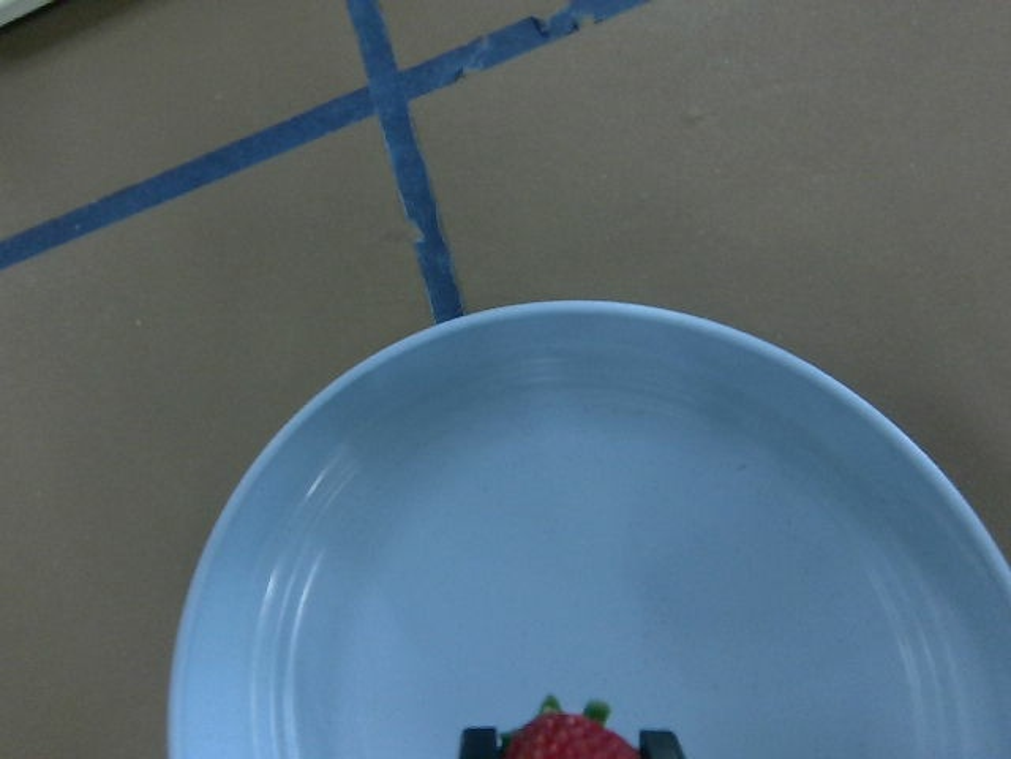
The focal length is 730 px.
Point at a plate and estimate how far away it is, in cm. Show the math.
Pixel: (555, 522)
Endpoints: (214, 530), (986, 530)
Apparent size = 986 - 214 = 772 px
Actual size ~ 18.2 cm
Distance from the camera = focal length * actual size / apparent size = 730 * 18.2 / 772 = 17.2 cm
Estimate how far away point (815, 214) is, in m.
0.187
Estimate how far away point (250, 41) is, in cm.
23.0
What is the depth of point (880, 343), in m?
0.180
